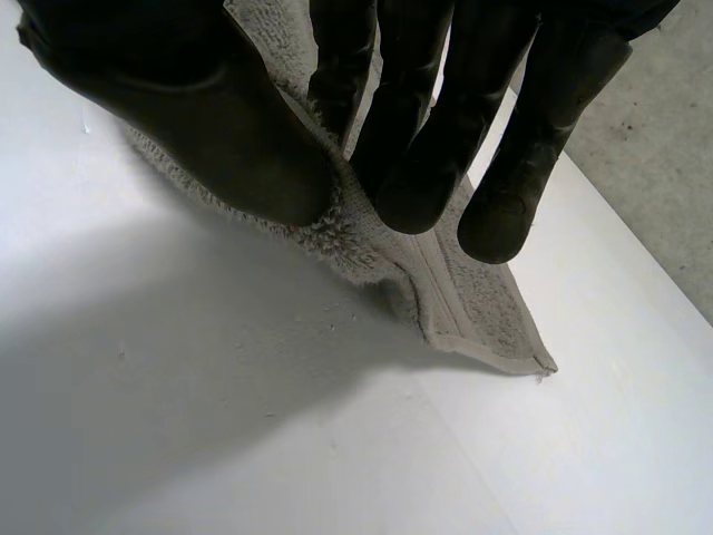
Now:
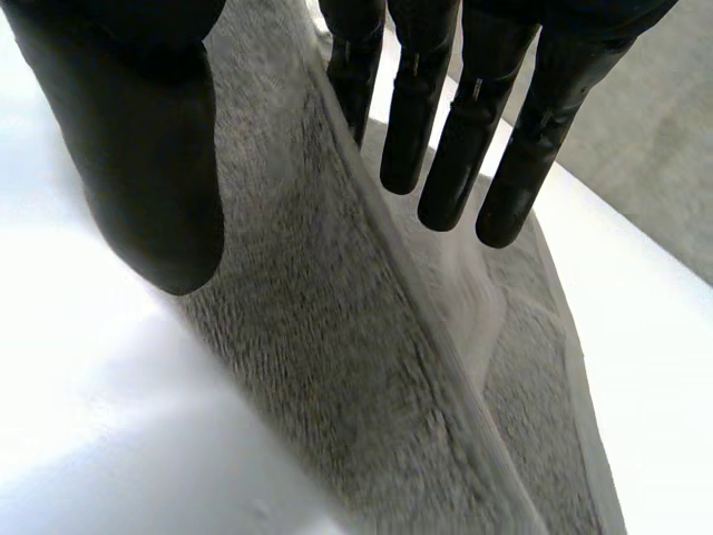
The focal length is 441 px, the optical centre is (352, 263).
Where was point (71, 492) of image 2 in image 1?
out of view
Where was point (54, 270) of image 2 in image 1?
out of view
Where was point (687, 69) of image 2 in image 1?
out of view
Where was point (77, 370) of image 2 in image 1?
out of view
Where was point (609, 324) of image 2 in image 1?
hidden
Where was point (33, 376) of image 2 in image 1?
out of view
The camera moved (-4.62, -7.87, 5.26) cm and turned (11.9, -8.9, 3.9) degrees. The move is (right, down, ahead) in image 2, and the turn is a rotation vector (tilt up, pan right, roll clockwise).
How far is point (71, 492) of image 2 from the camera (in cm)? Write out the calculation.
In image 1: out of view, so can't triangulate
Estimated depth ≈ 11.1 cm
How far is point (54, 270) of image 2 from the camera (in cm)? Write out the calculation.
In image 1: out of view, so can't triangulate
Estimated depth ≈ 14.9 cm
